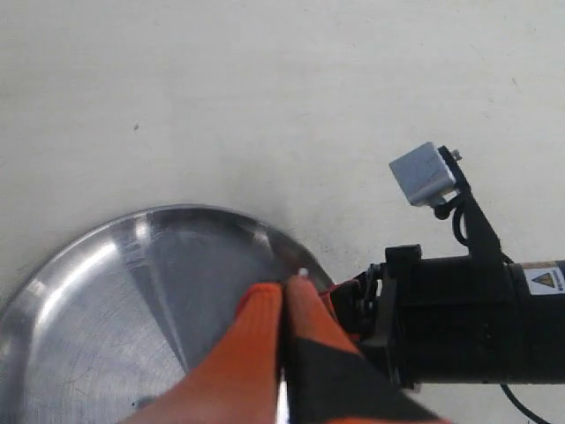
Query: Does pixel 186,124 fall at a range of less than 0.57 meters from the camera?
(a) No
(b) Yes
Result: b
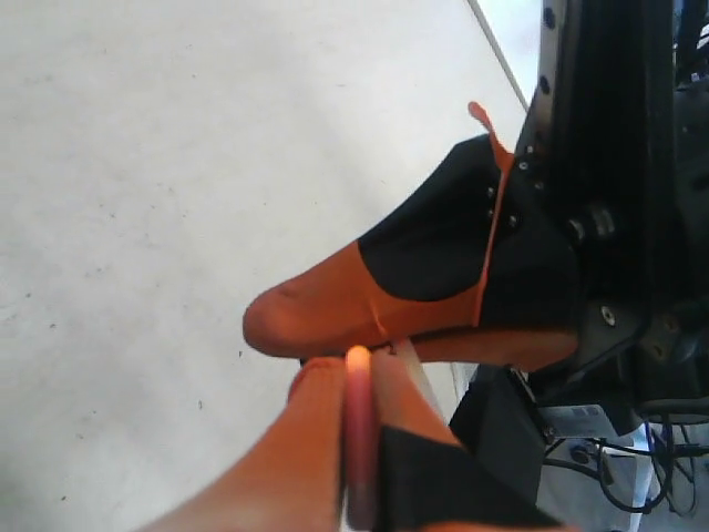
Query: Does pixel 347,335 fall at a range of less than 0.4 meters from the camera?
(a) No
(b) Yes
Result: b
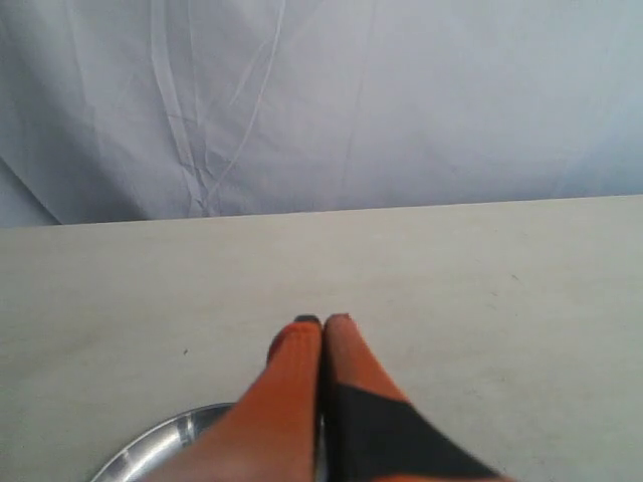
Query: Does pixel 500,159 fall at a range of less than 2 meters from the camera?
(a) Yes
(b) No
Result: a
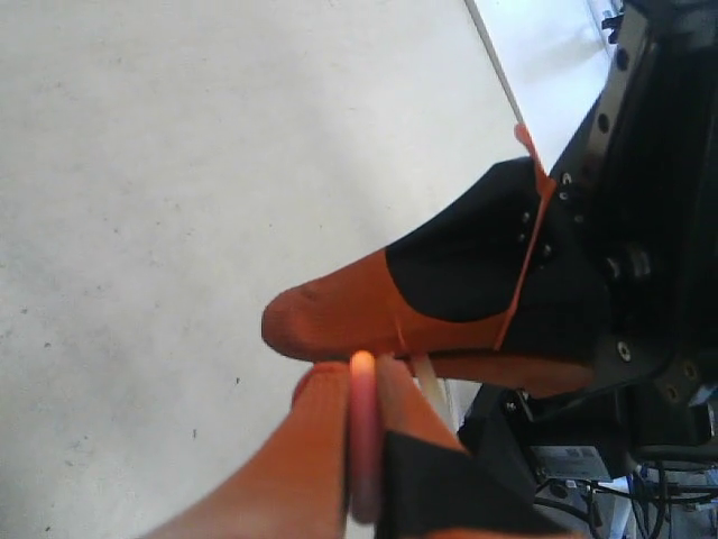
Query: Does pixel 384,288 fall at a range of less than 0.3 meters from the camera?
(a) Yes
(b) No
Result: a
